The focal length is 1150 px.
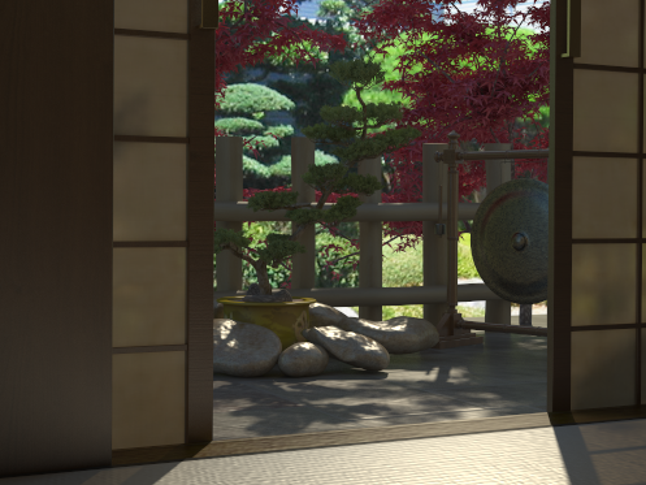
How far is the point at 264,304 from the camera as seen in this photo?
485 centimetres

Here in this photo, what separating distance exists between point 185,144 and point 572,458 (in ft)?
3.80

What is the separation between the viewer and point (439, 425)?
3049 millimetres

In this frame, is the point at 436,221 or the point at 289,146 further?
the point at 289,146

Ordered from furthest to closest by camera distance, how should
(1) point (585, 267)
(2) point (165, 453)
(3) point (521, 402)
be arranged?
(3) point (521, 402) → (1) point (585, 267) → (2) point (165, 453)

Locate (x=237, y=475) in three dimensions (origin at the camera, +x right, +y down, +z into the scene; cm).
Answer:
(-18, 49, 241)

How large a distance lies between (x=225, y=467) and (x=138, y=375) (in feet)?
1.25

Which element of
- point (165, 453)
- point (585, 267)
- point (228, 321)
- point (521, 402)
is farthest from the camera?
point (228, 321)

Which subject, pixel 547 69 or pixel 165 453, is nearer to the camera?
pixel 165 453

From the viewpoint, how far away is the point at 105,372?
2489 millimetres

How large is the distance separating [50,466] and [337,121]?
280 centimetres

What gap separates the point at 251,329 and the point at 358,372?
0.47 metres

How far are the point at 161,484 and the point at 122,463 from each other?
0.85ft

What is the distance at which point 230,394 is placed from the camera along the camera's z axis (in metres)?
4.13

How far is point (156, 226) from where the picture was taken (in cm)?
274

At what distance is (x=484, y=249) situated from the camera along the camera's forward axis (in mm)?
5552

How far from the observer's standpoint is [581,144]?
3.32 m

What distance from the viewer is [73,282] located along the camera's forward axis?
2.45m

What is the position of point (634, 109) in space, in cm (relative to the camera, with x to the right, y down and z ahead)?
(91, -39, 341)

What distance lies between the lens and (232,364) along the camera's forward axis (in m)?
4.52

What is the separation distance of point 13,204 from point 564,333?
165 centimetres

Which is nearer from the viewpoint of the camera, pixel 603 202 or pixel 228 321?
pixel 603 202

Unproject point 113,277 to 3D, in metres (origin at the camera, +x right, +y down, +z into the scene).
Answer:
(-0.49, 0.08, 2.70)
